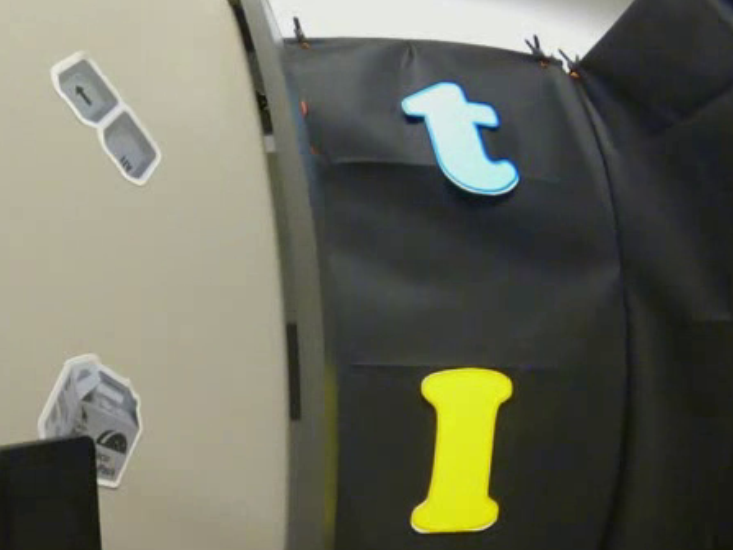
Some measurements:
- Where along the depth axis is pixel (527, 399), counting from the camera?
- I'd estimate 89.4 cm.
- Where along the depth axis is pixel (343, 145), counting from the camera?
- I'd estimate 98.9 cm.
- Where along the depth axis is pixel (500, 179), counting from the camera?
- I'd estimate 99.3 cm.
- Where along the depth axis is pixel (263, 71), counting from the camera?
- I'd estimate 32.9 cm.
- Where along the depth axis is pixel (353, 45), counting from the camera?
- I'd estimate 107.6 cm.
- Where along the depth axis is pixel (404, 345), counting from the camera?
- I'd estimate 90.0 cm.
